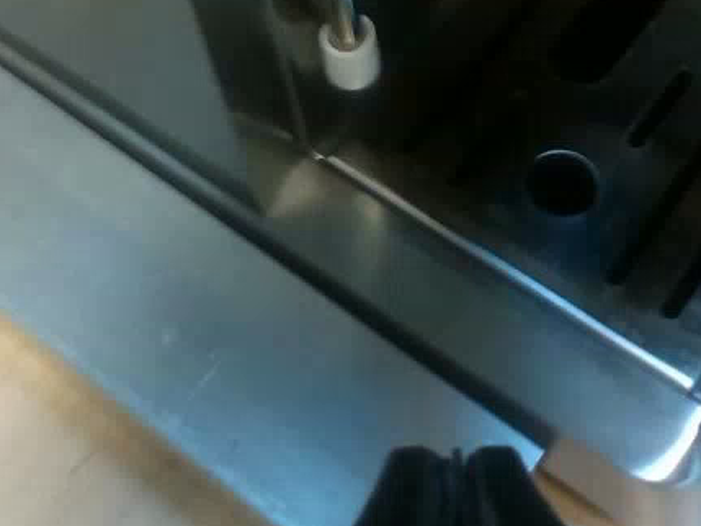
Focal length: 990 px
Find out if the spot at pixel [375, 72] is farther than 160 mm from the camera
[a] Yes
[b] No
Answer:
a
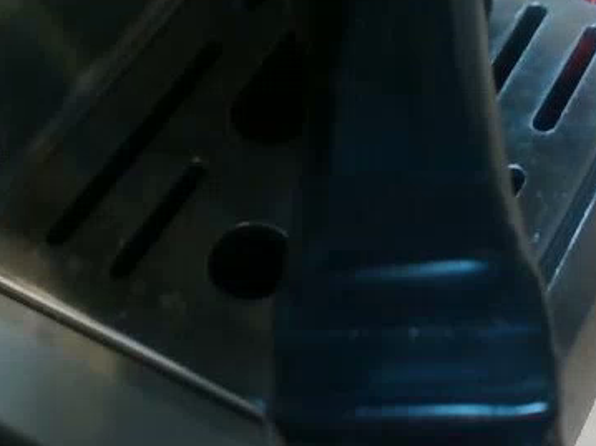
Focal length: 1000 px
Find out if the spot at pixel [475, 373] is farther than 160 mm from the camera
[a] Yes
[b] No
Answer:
b
